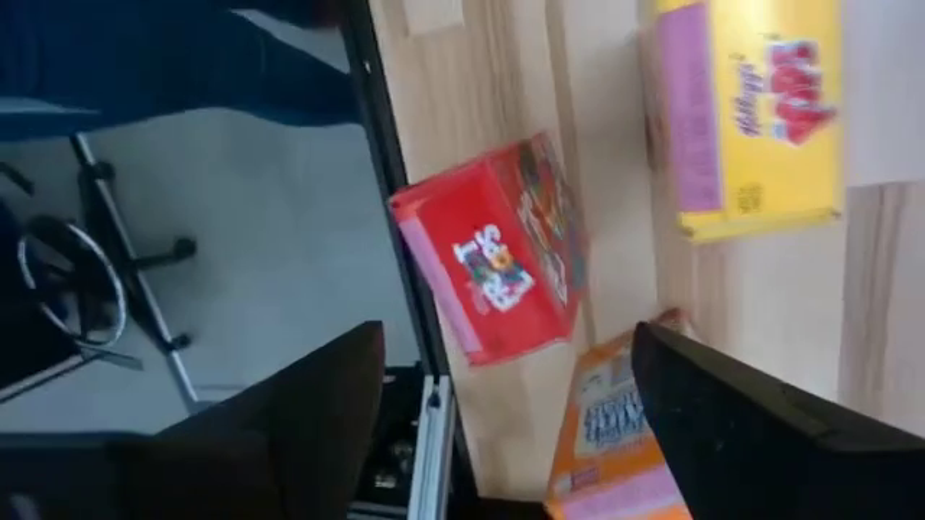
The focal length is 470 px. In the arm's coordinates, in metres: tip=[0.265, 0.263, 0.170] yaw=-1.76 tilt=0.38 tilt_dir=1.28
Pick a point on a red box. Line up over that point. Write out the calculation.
Red box: at (492, 253)
Spot straight below the gripper: (555, 273)
Error right in the image ≈ -0.020 m
Error up in the image ≈ 0.006 m
Image right, in the arm's axes = (cos(yaw), sin(yaw)) = (cos(-1.76), sin(-1.76)) = (-0.188, -0.982)
Image up, in the arm's axes = (-sin(yaw), cos(yaw)) = (0.982, -0.188)
Move = error right * image right + error up * image up = -0.020 * (-0.188, -0.982) + 0.006 * (0.982, -0.188) = (0.010, 0.019) m
Target = tip + move = (0.265, 0.263) + (0.010, 0.019) = (0.275, 0.282) m
Length of the move = sqrt(0.010^2 + 0.019^2) = 0.021 m
Lined up to begin with (within 0.02 m)? 0.021 >= 0.02, so no
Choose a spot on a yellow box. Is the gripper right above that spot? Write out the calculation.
Yellow box: at (752, 117)
Spot straight below the gripper: (555, 273)
Error right in the image ≈ 0.048 m
Error up in the image ≈ 0.050 m
Image right, in the arm's axes = (cos(yaw), sin(yaw)) = (cos(-1.76), sin(-1.76)) = (-0.188, -0.982)
Image up, in the arm's axes = (-sin(yaw), cos(yaw)) = (0.982, -0.188)
Move = error right * image right + error up * image up = 0.048 * (-0.188, -0.982) + 0.050 * (0.982, -0.188) = (0.040, -0.057) m
Target = tip + move = (0.265, 0.263) + (0.040, -0.057) = (0.305, 0.206) m
Length of the move = sqrt(0.040^2 + (-0.057)^2) = 0.070 m
Lined up (within 0.02 m)? 0.070 >= 0.02, so no
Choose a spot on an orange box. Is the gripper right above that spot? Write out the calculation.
Orange box: at (614, 432)
Spot straight below the gripper: (555, 273)
Error right in the image ≈ 0.025 m
Error up in the image ≈ -0.081 m
Image right, in the arm's axes = (cos(yaw), sin(yaw)) = (cos(-1.76), sin(-1.76)) = (-0.188, -0.982)
Image up, in the arm's axes = (-sin(yaw), cos(yaw)) = (0.982, -0.188)
Move = error right * image right + error up * image up = 0.025 * (-0.188, -0.982) + (-0.081) * (0.982, -0.188) = (-0.084, -0.009) m
Target = tip + move = (0.265, 0.263) + (-0.084, -0.009) = (0.181, 0.254) m
Length of the move = sqrt((-0.084)^2 + (-0.009)^2) = 0.084 m
Lined up (within 0.02 m)? 0.084 >= 0.02, so no
